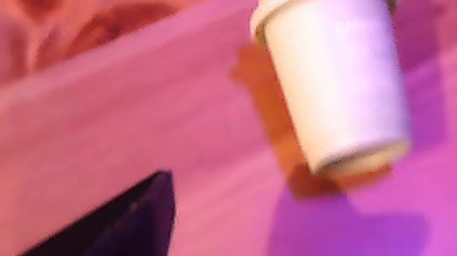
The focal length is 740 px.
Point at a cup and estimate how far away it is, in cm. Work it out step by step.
Pixel: (323, 17)
Endpoints: (278, 72), (397, 60)
Apparent size = √((397 − 278)² + (72 − 60)²) = 120 px
Physical size ≈ 2.6 cm
Distance = focal length × physical size ÷ apparent size = 740 × 2.6 ÷ 120 = 16.0 cm
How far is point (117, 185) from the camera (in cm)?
16.5
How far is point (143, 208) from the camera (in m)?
0.12
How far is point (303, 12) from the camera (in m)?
0.16
